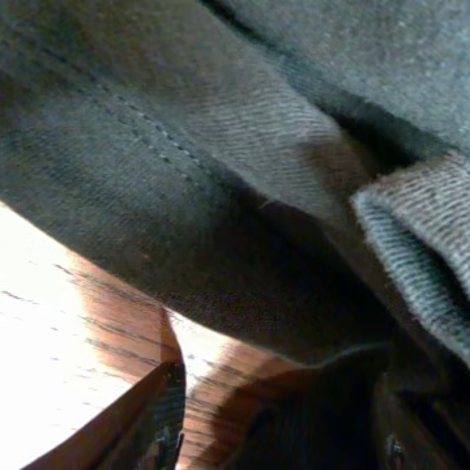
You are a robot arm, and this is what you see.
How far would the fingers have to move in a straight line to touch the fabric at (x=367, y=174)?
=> approx. 55mm
